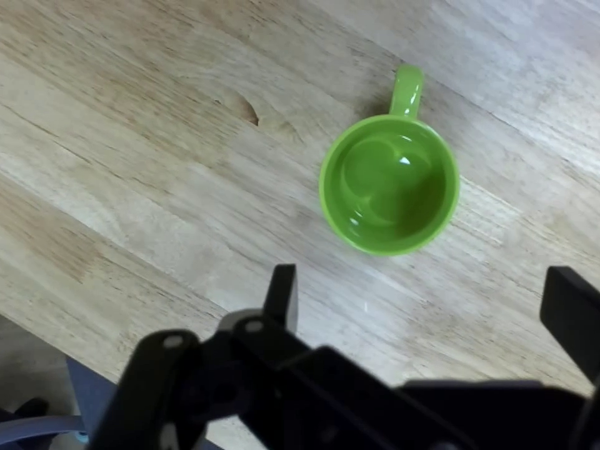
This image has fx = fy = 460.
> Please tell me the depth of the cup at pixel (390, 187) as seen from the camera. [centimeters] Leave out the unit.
35.5
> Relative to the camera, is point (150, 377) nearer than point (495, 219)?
yes
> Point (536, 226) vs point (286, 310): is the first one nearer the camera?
no
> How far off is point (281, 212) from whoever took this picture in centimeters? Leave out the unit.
38.9
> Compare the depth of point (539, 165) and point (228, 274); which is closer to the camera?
point (539, 165)
